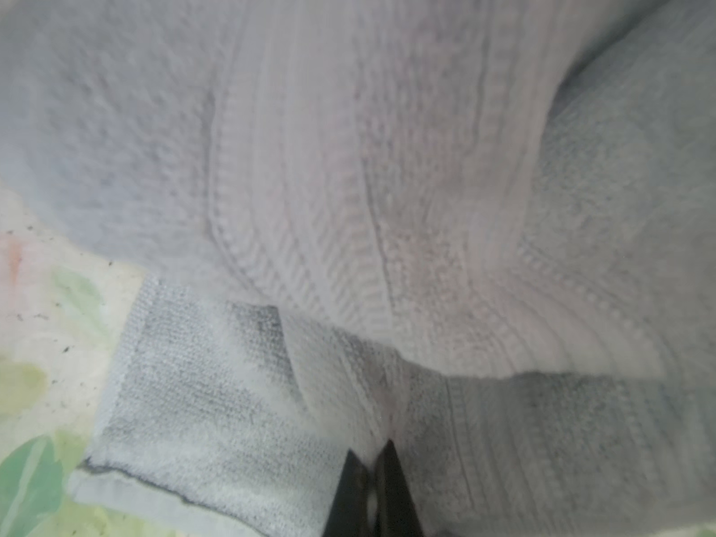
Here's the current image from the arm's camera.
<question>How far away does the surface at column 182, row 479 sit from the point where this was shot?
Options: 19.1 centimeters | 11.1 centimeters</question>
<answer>11.1 centimeters</answer>
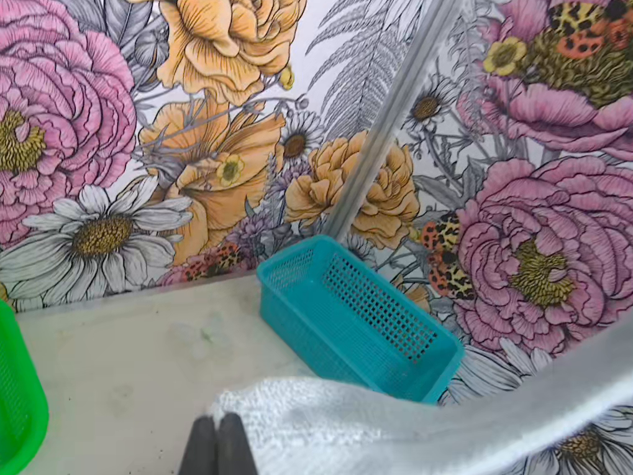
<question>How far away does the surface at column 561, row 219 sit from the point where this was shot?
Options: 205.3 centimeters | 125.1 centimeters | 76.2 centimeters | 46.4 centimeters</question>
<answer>76.2 centimeters</answer>
